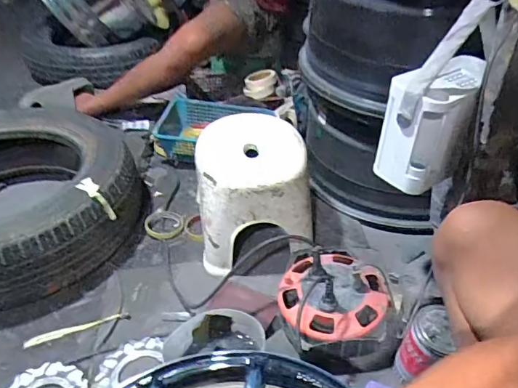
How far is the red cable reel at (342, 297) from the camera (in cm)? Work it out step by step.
Opposite edges: (277, 300), (393, 300)
Real size: about 22.3 cm
Size in pixels = 393 - 277 = 116 px
Focal length: about 440 px
Distance from the camera = focal length * real size / size in pixels = 440 * 22.3 / 116 = 84.6 cm
